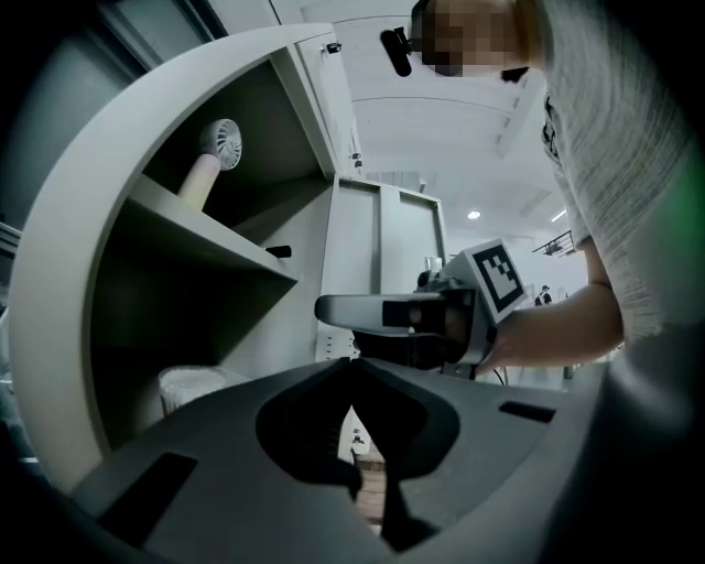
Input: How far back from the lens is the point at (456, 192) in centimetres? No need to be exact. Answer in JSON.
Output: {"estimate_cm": 209}
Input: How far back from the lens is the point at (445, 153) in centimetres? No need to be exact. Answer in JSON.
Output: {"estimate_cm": 150}
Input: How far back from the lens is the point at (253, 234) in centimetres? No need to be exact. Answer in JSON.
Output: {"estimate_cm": 35}
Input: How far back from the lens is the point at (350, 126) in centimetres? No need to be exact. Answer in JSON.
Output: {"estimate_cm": 45}
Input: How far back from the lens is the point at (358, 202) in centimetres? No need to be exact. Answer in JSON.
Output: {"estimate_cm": 33}
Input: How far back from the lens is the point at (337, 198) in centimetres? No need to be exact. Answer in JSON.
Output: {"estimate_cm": 32}
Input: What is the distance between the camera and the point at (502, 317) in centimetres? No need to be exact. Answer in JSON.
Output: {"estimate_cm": 10}
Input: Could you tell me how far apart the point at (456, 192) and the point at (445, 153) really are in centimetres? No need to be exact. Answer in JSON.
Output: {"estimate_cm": 78}
